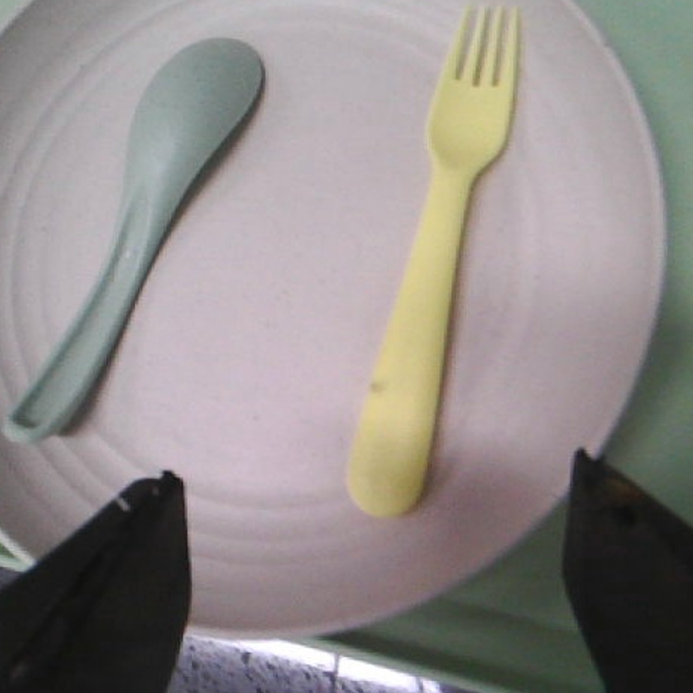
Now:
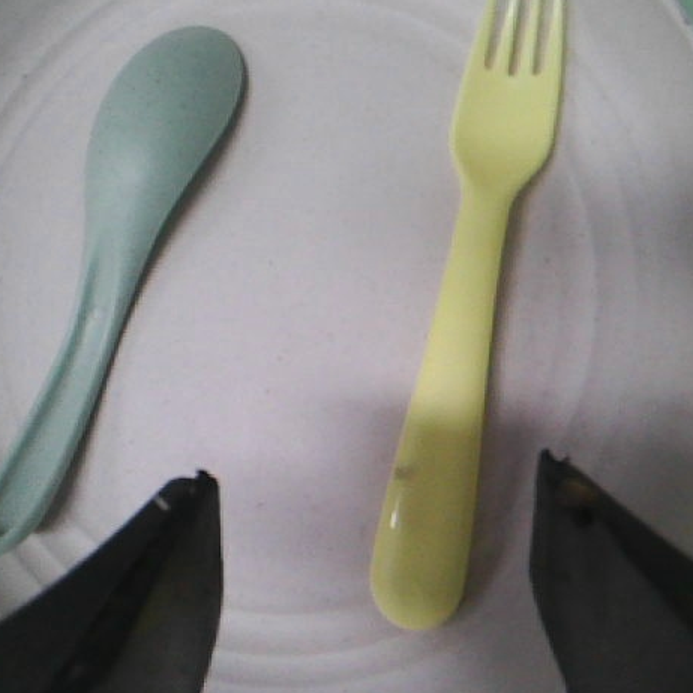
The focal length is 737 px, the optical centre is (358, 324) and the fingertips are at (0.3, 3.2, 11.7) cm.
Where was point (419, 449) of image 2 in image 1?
[391, 368]
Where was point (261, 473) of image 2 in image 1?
[258, 391]
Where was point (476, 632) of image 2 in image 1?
[432, 520]
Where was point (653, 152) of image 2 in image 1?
[583, 148]
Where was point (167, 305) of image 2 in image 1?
[187, 252]
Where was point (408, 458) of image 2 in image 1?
[382, 376]
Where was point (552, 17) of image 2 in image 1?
[508, 43]
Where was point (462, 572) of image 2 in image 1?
[423, 470]
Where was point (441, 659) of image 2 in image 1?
[403, 540]
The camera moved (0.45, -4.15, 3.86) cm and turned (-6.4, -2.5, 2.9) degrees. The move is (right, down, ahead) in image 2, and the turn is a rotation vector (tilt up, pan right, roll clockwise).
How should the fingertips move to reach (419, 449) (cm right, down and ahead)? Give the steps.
In image 1: (391, 368)
Lens distortion: small
Corrected for the turn = (391, 368) rotated by (6.4, 2.5, -2.9) degrees = (423, 283)
Disparity in y = 283 - 449 = -166 px
Pixels from centre = 283 - 324 = -41 px
Depth = (focal length · move down - pixels from centre · move ahead) / disparity = (737 · (-4.15) - (-41) · 3.86) / (-166) = (-3058.55 - (-158.26)) / (-166) = -2900.29 / (-166) = 17.5 cm
Right of the camera = (x - centre x) · depth / focal length = (419 - 358) · 17.5 / 737 = 1.4 cm
Down from the camera = (y - centre y) · depth / focal length = (449 - 324) · 17.5 / 737 = 3.0 cm
Offset = (right, down, depth) - fingertips = (1.4, 3.0, 17.5) - (0.3, 3.2, 11.7) = (1.1, -0.2, 5.8) cm
Would the fingertips close on that exact spot? no
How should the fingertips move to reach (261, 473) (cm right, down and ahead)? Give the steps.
In image 1: (258, 391)
Lens distortion: small
Corrected for the turn = (258, 391) rotated by (6.4, 2.5, -2.9) degrees = (292, 313)
Disparity in y = 313 - 473 = -160 px
Pixels from centre = 313 - 324 = -11 px
Depth = (focal length · move down - pixels from centre · move ahead) / disparity = (737 · (-4.15) - (-11) · 3.86) / (-160) = (-3058.55 - (-42.46)) / (-160) = -3016.09 / (-160) = 18.9 cm
Right of the camera = (x - centre x) · depth / focal length = (261 - 358) · 18.9 / 737 = -2.5 cm
Down from the camera = (y - centre y) · depth / focal length = (473 - 324) · 18.9 / 737 = 3.8 cm
Offset = (right, down, depth) - fingertips = (-2.5, 3.8, 18.9) - (0.3, 3.2, 11.7) = (-2.8, 0.6, 7.2) cm
Would the fingertips close on that exact spot? no
